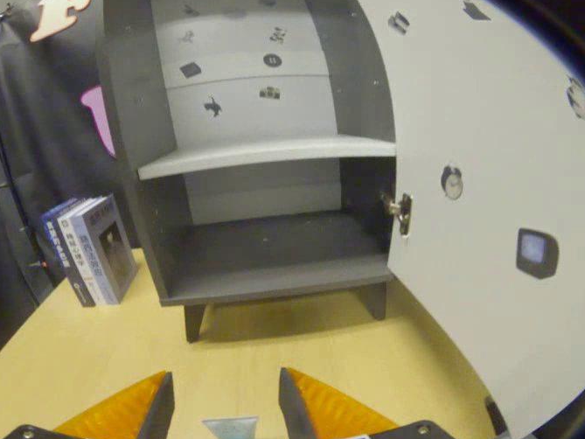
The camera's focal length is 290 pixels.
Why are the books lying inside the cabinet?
They aren't; they're standing beside it.

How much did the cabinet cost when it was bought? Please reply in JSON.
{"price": null, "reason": "The photo can't show what the cabinet cost."}

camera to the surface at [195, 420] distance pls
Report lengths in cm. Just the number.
25.7

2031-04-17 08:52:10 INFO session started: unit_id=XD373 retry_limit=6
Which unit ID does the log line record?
XD373

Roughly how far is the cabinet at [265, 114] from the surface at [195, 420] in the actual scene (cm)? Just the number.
61.5

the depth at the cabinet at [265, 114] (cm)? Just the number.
55.4

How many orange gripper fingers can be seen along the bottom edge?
Two.

